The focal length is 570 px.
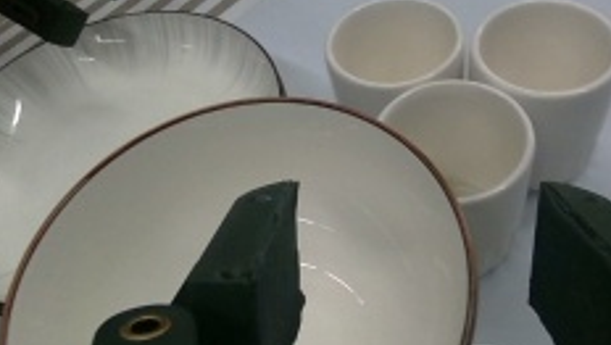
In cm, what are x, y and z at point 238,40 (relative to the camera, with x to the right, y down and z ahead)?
(-3.5, -7.1, 31.7)

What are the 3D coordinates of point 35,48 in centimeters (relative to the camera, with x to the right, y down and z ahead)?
(-15.0, -6.9, 34.2)

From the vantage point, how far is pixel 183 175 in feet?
0.591

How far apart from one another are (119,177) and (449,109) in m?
0.135

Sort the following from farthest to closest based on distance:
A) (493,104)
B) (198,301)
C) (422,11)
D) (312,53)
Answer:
1. (312,53)
2. (422,11)
3. (493,104)
4. (198,301)

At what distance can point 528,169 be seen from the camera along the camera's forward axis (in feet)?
0.667

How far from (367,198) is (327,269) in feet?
0.120

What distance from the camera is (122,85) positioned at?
352 mm

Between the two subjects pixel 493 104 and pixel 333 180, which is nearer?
pixel 333 180

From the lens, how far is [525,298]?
9.43 inches

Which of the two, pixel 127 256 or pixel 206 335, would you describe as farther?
pixel 127 256

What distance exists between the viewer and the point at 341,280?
0.645 feet

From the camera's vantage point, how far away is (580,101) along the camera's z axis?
21.7cm

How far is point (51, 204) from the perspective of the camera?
31.7 cm

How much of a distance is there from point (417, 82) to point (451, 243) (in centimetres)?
10.6

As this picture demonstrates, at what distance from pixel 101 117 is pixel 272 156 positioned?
0.648ft

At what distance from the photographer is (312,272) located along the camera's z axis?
0.203 metres

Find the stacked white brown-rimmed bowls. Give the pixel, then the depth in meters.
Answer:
[125, 256], 0.176 meters
